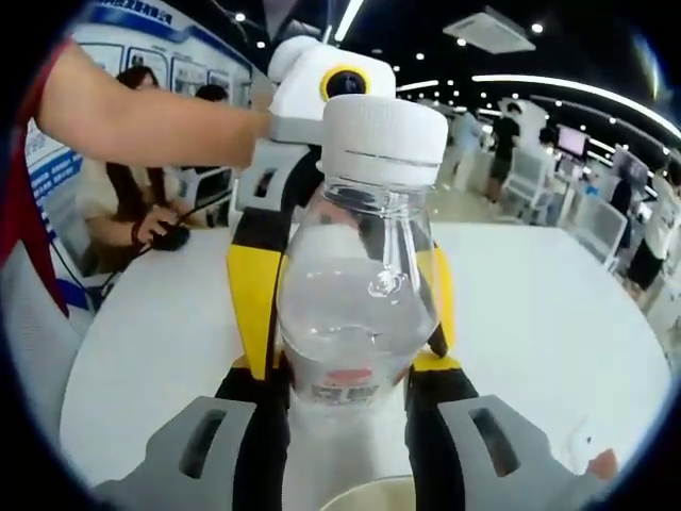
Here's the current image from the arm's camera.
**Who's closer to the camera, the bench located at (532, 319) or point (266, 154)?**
point (266, 154)

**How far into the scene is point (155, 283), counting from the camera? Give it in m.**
0.240 meters

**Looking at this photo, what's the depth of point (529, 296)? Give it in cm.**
25.8 centimeters

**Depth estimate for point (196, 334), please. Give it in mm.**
189 millimeters

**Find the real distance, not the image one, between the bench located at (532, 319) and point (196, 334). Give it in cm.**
41.4 centimeters

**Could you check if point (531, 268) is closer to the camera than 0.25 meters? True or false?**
false

